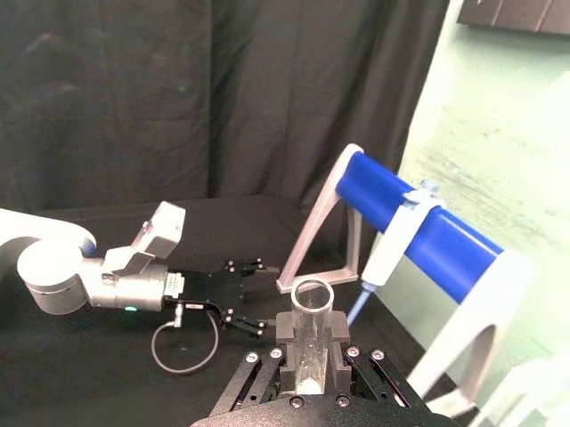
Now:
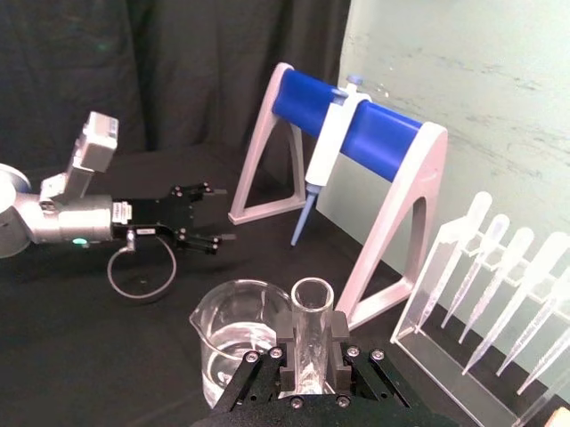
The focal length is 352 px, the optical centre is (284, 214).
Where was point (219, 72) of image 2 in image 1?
[286, 130]
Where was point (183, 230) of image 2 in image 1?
[230, 311]
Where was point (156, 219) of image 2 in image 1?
[206, 296]
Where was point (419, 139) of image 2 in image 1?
[496, 266]
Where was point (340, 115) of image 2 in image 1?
[409, 219]
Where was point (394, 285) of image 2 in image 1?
[448, 395]
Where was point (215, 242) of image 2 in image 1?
[261, 327]
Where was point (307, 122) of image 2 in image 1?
[371, 212]
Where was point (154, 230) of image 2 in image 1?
[202, 306]
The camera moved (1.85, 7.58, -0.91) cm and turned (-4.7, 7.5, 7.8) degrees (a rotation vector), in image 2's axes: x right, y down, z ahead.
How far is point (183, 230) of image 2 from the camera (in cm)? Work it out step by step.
Same point in image 1: (230, 311)
Lens distortion: small
With the camera's turn undone = (230, 311) rotated by (4.7, -7.5, -7.8) degrees = (195, 292)
Disparity in y = 292 − 230 = 62 px
Pixels from centre = 292 − 214 = 78 px
Depth = (focal length × move down − pixels from centre × move ahead) ÷ disparity = (352 × 7.58 − 78 × (-0.91)) ÷ 62 = (2668.16 − (-70.98)) ÷ 62 = 2739.14 ÷ 62 = 44.2 cm
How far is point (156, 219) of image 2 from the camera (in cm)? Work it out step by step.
Same point in image 1: (206, 296)
Lens distortion: small
With the camera's turn undone = (206, 296) rotated by (4.7, -7.5, -7.8) degrees = (168, 282)
Disparity in y = 282 − 219 = 63 px
Pixels from centre = 282 − 214 = 68 px
Depth = (focal length × move down − pixels from centre × move ahead) ÷ disparity = (352 × 7.58 − 68 × (-0.91)) ÷ 63 = (2668.16 − (-61.88)) ÷ 63 = 2730.04 ÷ 63 = 43.3 cm
